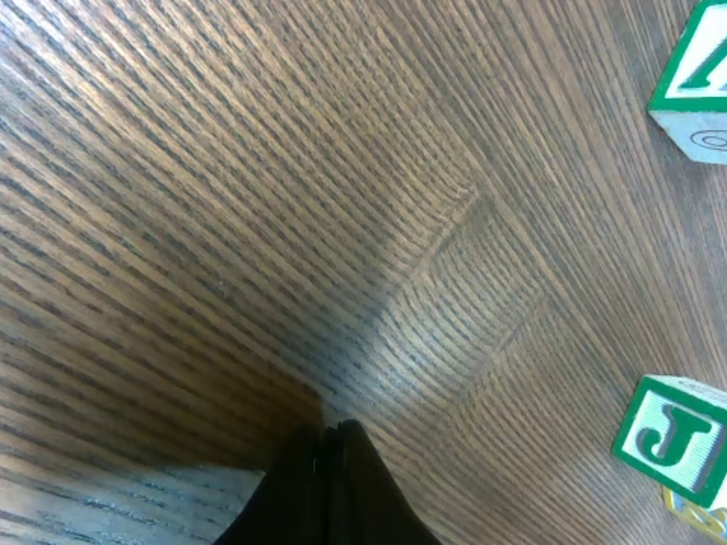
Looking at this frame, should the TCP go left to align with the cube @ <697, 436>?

nope

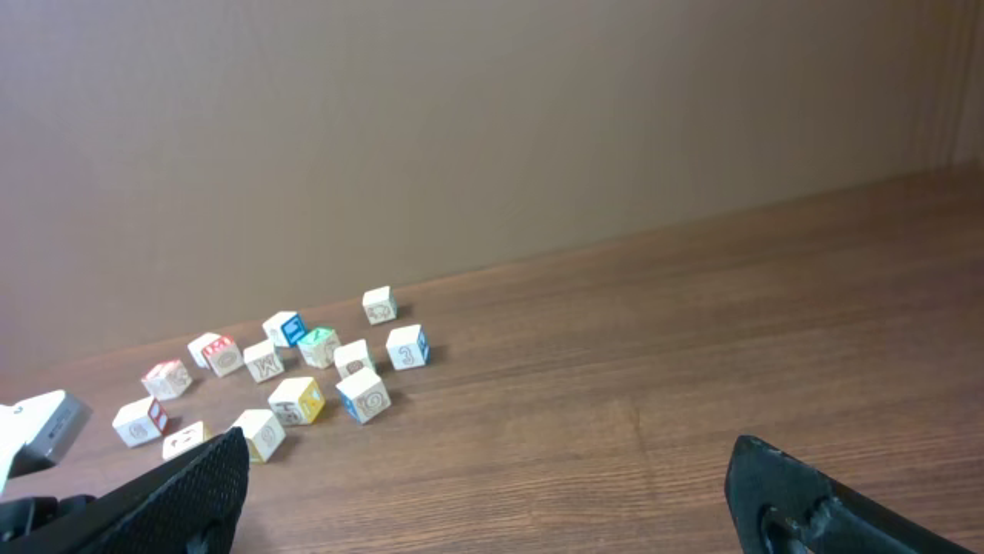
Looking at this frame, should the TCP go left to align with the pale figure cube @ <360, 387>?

yep

